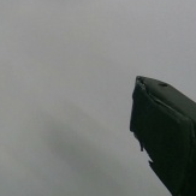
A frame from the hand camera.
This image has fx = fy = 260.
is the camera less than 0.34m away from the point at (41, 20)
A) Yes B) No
A
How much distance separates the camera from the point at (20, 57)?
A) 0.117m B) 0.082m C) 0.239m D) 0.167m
D
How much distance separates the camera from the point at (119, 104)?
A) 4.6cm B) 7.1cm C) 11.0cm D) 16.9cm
D
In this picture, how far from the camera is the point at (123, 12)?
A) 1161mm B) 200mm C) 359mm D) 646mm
B
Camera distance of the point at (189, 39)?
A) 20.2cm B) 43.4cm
A
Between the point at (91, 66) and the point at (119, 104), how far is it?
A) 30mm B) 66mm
A
